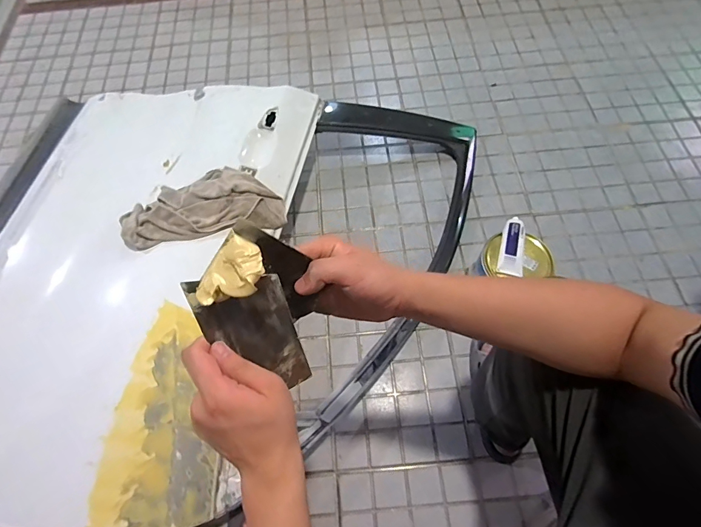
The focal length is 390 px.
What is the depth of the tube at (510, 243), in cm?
92.4
